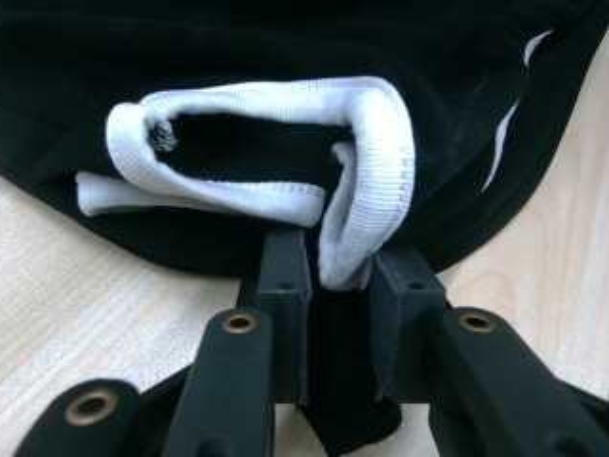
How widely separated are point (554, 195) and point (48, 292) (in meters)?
0.174

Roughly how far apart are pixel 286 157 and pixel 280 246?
2.0cm

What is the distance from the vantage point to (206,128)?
9.2cm

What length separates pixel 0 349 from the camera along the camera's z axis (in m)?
0.108

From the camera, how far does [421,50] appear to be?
17.8 cm

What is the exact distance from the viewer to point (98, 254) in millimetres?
119

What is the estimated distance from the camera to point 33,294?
4.59 inches

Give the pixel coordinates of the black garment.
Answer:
[276,37]

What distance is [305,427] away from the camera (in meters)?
0.087

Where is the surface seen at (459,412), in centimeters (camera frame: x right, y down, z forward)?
(2.3, 2.8, 6.2)

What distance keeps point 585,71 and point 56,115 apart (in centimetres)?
22.0

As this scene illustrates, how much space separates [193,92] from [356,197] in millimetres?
41

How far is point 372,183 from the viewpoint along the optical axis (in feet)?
0.254

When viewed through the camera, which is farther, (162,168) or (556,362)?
(556,362)

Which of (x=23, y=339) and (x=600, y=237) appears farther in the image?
(x=600, y=237)

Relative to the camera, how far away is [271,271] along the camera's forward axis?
80mm

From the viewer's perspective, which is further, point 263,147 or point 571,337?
point 571,337

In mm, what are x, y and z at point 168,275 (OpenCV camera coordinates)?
(-36, 12, 108)
